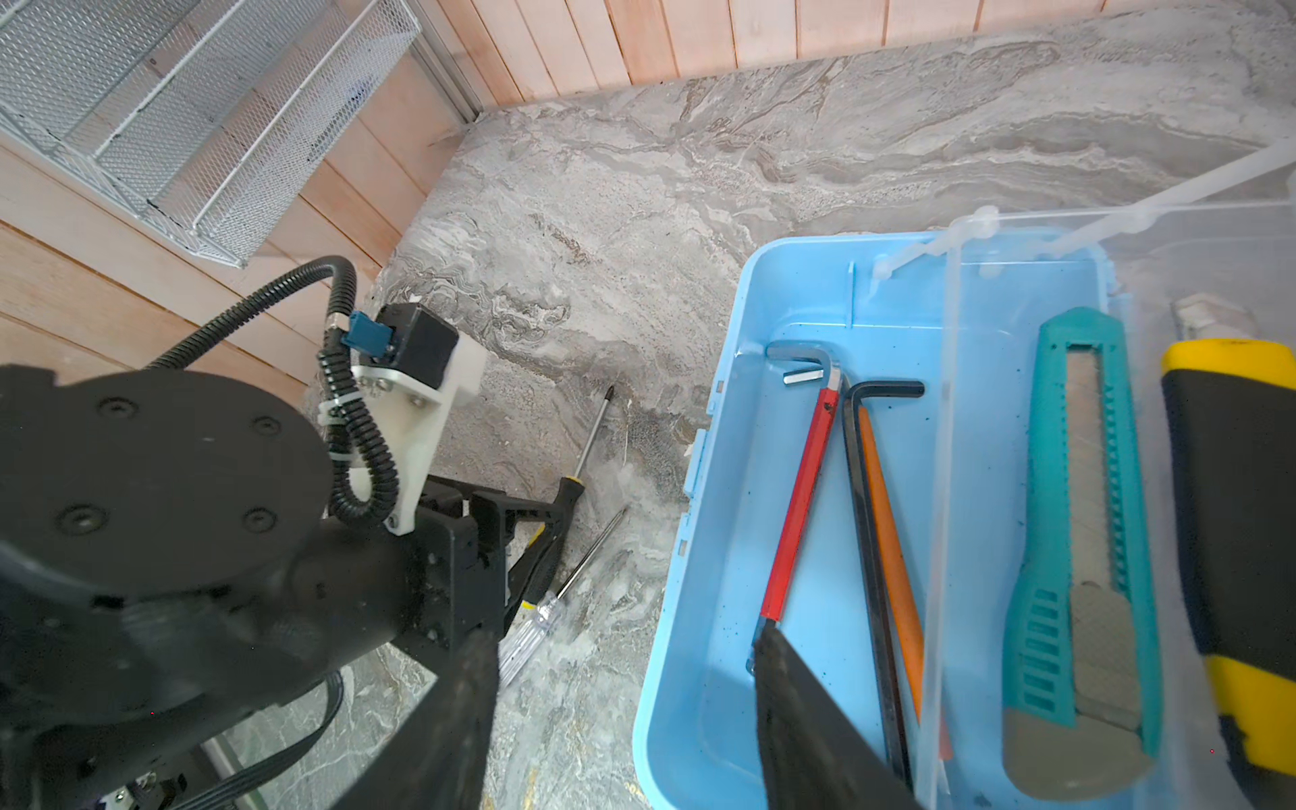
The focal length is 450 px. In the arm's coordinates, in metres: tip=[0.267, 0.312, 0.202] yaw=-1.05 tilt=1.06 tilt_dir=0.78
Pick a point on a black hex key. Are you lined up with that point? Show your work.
Black hex key: pixel (866, 547)
Where the gripper would land if lowered straight down: (757, 670)
Error right in the image ≈ 0.065 m
Error up in the image ≈ 0.050 m
Image right, in the arm's axes = (cos(yaw), sin(yaw)) = (cos(-1.05), sin(-1.05)) = (0.498, -0.867)
Image up, in the arm's axes = (-sin(yaw), cos(yaw)) = (0.867, 0.498)
Move = error right * image right + error up * image up = 0.065 * (0.498, -0.867) + 0.050 * (0.867, 0.498) = (0.076, -0.031) m
New position = tip + move = (0.267, 0.312) + (0.076, -0.031) = (0.343, 0.281) m
Distance to move = sqrt(0.076^2 + (-0.031)^2) = 0.082 m
Lined up (within 0.02 m)? 0.082 >= 0.02, so no
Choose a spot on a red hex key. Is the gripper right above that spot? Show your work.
Red hex key: pixel (798, 505)
Where the gripper would land if lowered straight down: (757, 670)
Error right in the image ≈ 0.037 m
Error up in the image ≈ 0.074 m
Image right, in the arm's axes = (cos(yaw), sin(yaw)) = (cos(-1.05), sin(-1.05)) = (0.498, -0.867)
Image up, in the arm's axes = (-sin(yaw), cos(yaw)) = (0.867, 0.498)
Move = error right * image right + error up * image up = 0.037 * (0.498, -0.867) + 0.074 * (0.867, 0.498) = (0.083, 0.005) m
New position = tip + move = (0.267, 0.312) + (0.083, 0.005) = (0.350, 0.317) m
Distance to move = sqrt(0.083^2 + 0.005^2) = 0.083 m
Lined up (within 0.02 m)? 0.083 >= 0.02, so no
